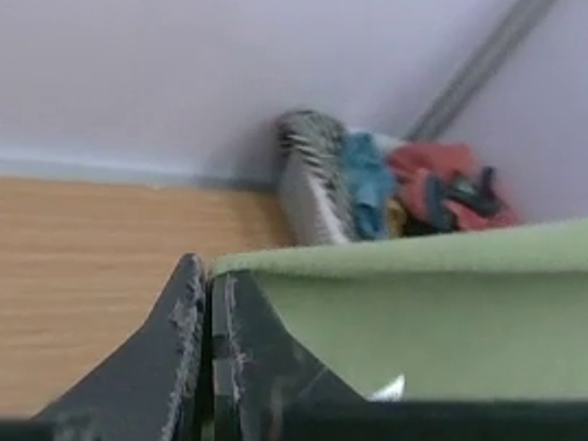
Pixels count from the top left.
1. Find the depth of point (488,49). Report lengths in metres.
1.098 metres from the camera.
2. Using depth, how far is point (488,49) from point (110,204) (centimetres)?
Approximately 51.9 centimetres.
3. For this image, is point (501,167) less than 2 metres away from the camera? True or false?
True.
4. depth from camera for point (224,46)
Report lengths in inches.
The depth is 35.9 inches.
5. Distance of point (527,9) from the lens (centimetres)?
Its depth is about 105.6 centimetres.
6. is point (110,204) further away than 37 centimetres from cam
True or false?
True.
